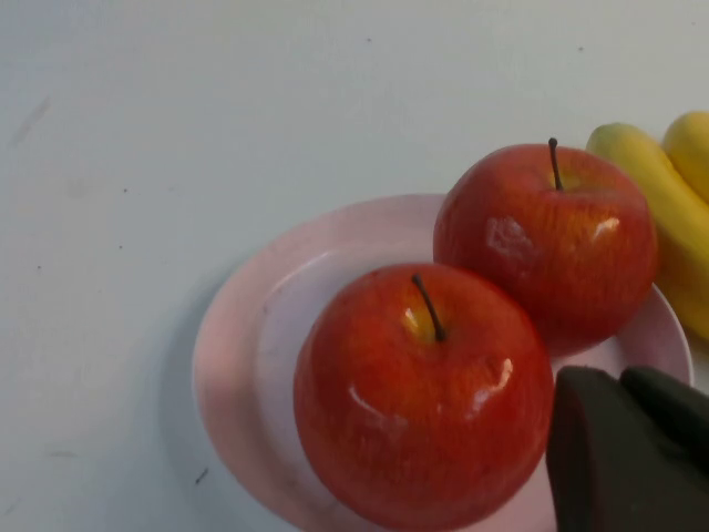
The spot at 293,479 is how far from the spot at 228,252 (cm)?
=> 14.3 cm
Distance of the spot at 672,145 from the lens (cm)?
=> 32.3 cm
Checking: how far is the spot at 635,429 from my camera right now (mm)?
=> 88 mm
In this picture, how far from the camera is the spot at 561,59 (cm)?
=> 47.4 cm
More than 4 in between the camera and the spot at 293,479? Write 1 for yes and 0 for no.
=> 1
